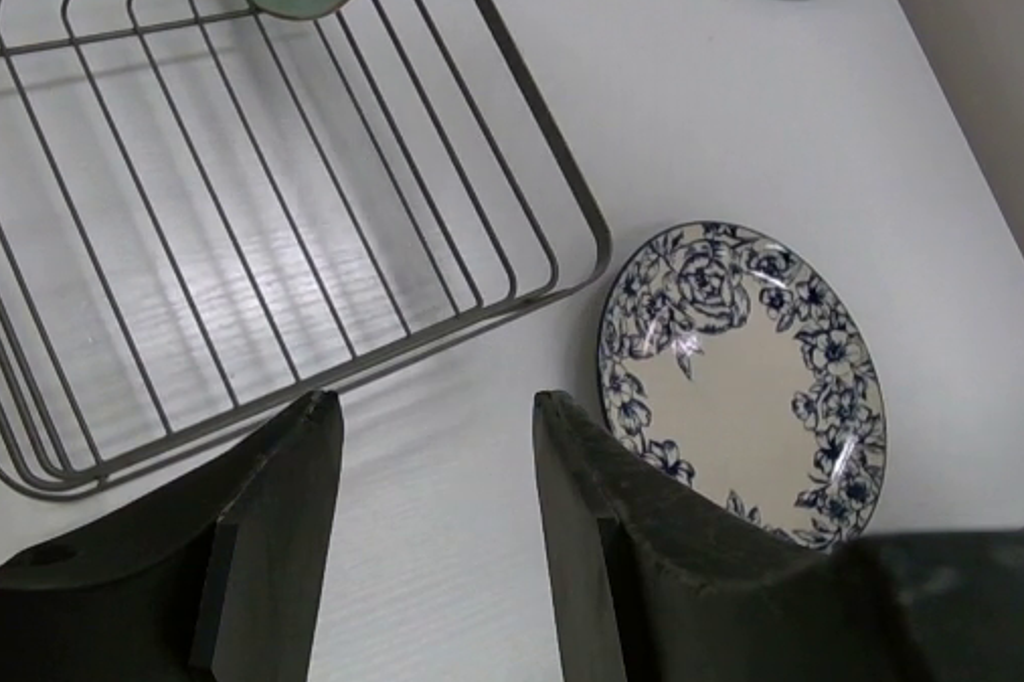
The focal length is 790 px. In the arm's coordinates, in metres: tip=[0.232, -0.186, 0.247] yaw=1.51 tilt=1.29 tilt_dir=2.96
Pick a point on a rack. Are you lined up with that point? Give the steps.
Rack: pixel (173, 209)
Spot straight below the gripper: (246, 533)
Gap right in the picture ≈ -0.050 m
Gap up in the picture ≈ 0.149 m
Picture right, in the arm's axes = (cos(yaw), sin(yaw)) = (cos(1.51), sin(1.51)) = (0.061, 0.998)
Picture up, in the arm's axes = (-sin(yaw), cos(yaw)) = (-0.998, 0.061)
Move = gap right × picture right + gap up × picture up = -0.050 × (0.061, 0.998) + 0.149 × (-0.998, 0.061) = (-0.152, -0.041) m
Target = tip + move = (0.232, -0.186) + (-0.152, -0.041) = (0.080, -0.227) m
Length of the move = √((-0.152)² + (-0.041)²) = 0.157 m
Lined up (within 0.02 m)? 0.157 ≥ 0.02, so no
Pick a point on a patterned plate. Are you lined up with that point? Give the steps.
Patterned plate: pixel (739, 387)
Spot straight below the gripper: (246, 533)
Gap right in the picture ≈ 0.284 m
Gap up in the picture ≈ 0.096 m
Picture right, in the arm's axes = (cos(yaw), sin(yaw)) = (cos(1.51), sin(1.51)) = (0.061, 0.998)
Picture up, in the arm's axes = (-sin(yaw), cos(yaw)) = (-0.998, 0.061)
Move = gap right × picture right + gap up × picture up = 0.284 × (0.061, 0.998) + 0.096 × (-0.998, 0.061) = (-0.078, 0.289) m
Target = tip + move = (0.232, -0.186) + (-0.078, 0.289) = (0.154, 0.103) m
Length of the move = √((-0.078)² + 0.289²) = 0.299 m
Lined up (within 0.02 m)? 0.299 ≥ 0.02, so no
